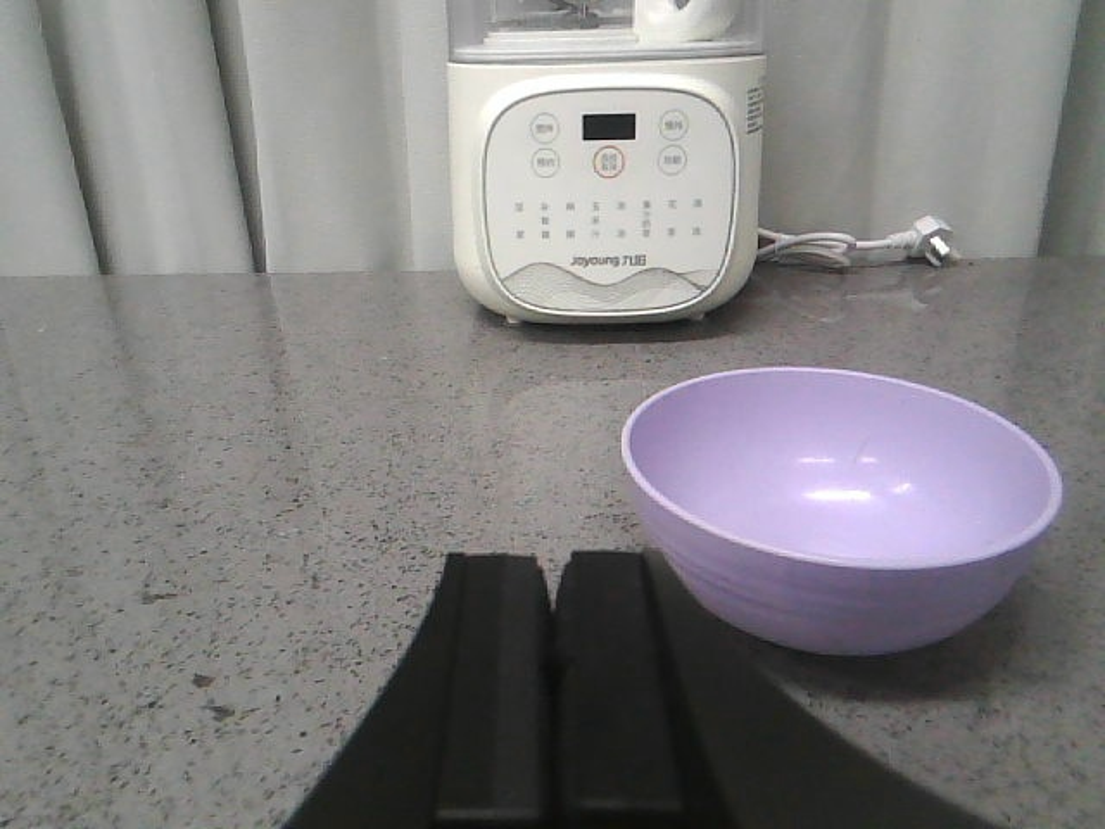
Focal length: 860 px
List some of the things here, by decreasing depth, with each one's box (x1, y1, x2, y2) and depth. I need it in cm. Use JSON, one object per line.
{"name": "white curtain", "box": [0, 0, 1105, 275], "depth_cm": 70.2}
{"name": "white power cord", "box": [756, 216, 960, 268], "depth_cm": 68.1}
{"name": "white blender", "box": [449, 0, 765, 323], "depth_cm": 49.8}
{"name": "purple bowl", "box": [622, 368, 1062, 655], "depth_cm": 33.6}

